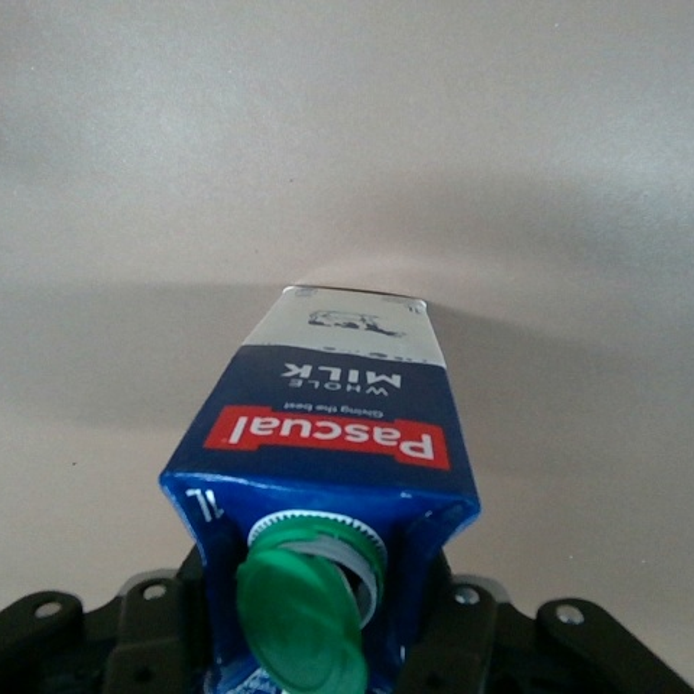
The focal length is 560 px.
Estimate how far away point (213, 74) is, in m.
0.261
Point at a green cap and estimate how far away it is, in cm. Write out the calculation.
Location: (300, 610)
Opposite edges: (237, 604), (362, 604)
Span in pixels = 362 - 237 = 125 px
Physical span ≈ 2.4 cm
Depth = focal length * physical span / span in pixels = 560 * 2.4 / 125 = 10.8 cm
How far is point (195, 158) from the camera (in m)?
0.273
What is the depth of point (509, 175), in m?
0.275
